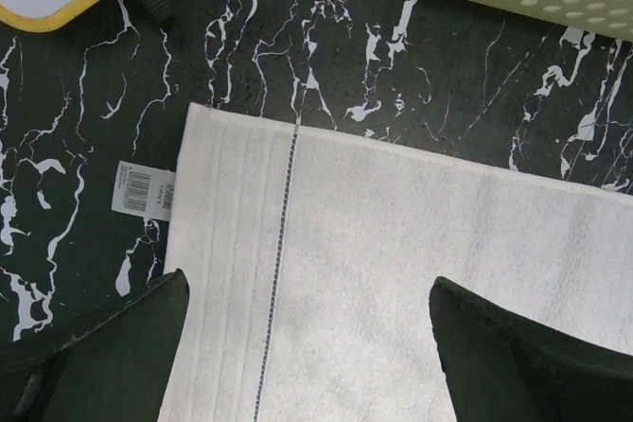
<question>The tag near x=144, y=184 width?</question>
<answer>My estimate is 3.3 cm.</answer>
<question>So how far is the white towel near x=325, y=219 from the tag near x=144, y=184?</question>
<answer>Estimated: 11.2 cm.</answer>
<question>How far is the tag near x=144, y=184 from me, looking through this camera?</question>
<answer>The camera is 24.1 cm from the tag near x=144, y=184.</answer>
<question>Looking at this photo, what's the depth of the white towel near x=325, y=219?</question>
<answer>I'd estimate 26.0 cm.</answer>
